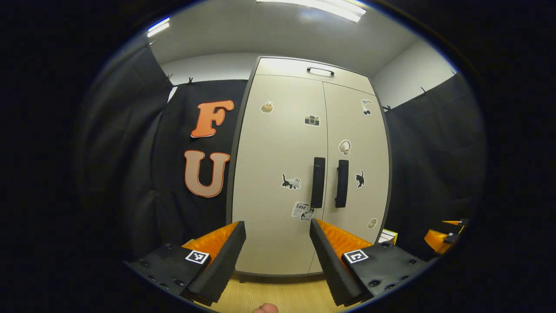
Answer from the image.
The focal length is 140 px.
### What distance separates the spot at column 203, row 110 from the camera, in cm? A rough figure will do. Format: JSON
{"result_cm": 89}

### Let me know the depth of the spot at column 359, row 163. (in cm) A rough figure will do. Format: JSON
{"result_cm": 39}

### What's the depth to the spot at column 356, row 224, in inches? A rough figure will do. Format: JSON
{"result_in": 14}

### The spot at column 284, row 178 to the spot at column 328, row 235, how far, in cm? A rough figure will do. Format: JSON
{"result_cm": 28}

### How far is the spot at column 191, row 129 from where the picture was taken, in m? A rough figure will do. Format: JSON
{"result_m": 0.85}

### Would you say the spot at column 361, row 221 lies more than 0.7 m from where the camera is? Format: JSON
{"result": false}

